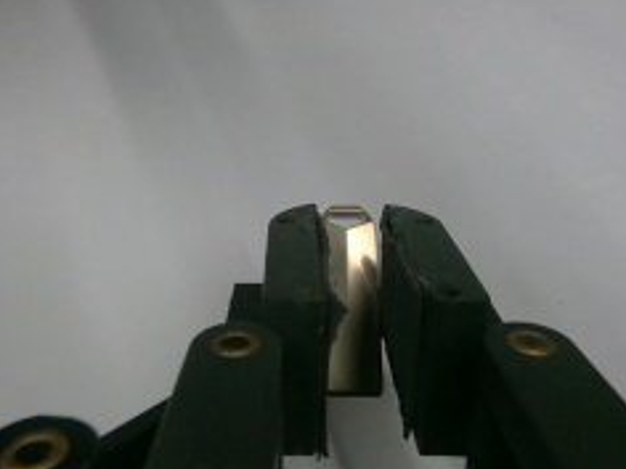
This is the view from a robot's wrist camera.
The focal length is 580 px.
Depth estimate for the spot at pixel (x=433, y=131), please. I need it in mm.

147 mm

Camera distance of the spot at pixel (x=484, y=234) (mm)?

131 mm

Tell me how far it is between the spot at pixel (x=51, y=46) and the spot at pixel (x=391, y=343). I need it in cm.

14.0 cm

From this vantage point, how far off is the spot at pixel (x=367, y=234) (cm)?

9.9 cm

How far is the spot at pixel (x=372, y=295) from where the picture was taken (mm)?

96 mm

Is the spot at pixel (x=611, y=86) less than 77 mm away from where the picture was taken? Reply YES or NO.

NO

